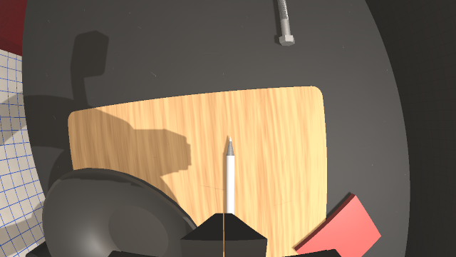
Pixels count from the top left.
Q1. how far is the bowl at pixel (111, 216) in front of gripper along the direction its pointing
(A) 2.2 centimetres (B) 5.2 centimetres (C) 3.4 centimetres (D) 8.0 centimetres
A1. (D) 8.0 centimetres

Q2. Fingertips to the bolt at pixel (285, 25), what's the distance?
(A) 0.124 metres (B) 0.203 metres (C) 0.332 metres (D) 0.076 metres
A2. (B) 0.203 metres

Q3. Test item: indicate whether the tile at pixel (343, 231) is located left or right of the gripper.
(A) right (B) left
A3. (A) right

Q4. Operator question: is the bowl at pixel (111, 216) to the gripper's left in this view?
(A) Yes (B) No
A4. (A) Yes

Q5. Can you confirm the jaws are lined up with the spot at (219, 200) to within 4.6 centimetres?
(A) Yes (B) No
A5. (A) Yes

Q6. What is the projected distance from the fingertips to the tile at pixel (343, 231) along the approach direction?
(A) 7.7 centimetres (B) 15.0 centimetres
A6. (A) 7.7 centimetres

